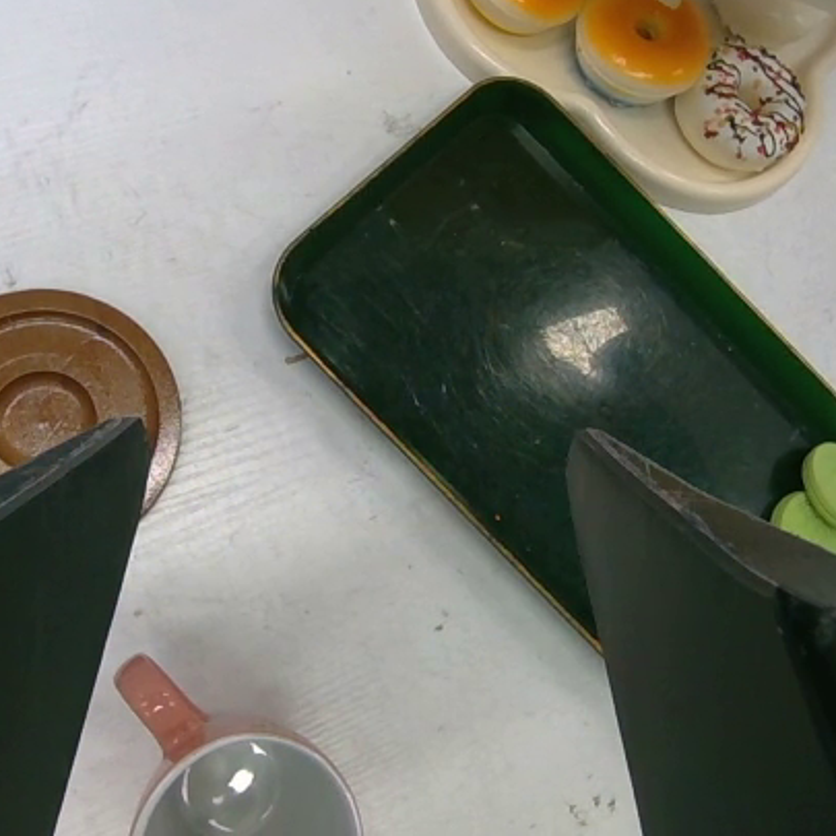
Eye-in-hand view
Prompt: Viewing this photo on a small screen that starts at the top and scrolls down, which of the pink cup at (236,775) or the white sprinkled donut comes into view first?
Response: the white sprinkled donut

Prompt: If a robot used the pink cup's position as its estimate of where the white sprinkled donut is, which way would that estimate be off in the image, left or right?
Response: left

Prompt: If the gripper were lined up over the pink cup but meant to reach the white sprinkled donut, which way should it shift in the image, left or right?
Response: right

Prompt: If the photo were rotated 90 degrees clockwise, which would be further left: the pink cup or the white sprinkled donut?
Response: the pink cup

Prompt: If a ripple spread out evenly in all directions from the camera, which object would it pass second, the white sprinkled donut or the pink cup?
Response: the white sprinkled donut

